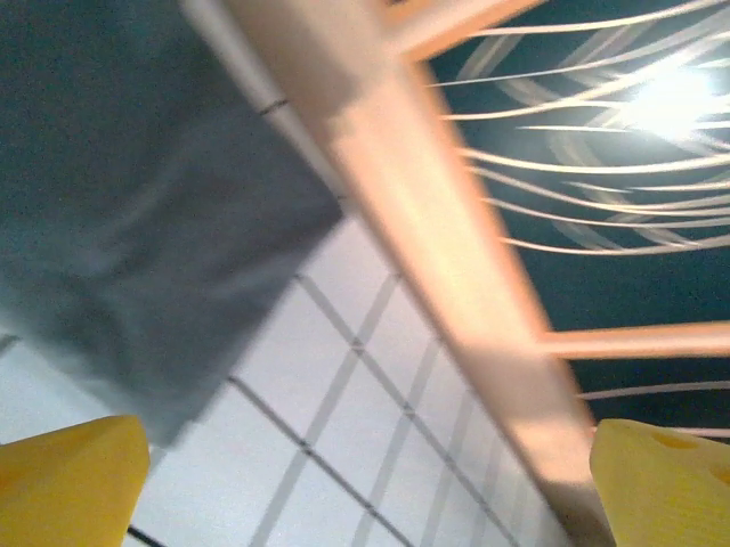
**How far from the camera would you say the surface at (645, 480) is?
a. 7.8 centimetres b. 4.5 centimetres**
a

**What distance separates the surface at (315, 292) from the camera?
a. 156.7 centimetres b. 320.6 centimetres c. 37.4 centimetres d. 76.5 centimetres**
c

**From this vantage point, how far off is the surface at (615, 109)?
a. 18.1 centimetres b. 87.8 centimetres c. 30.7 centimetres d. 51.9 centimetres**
c

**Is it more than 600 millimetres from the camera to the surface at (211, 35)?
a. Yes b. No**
b

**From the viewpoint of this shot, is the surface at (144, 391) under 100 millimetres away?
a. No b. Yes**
a

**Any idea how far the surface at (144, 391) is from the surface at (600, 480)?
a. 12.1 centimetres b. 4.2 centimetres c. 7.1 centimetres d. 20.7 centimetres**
d

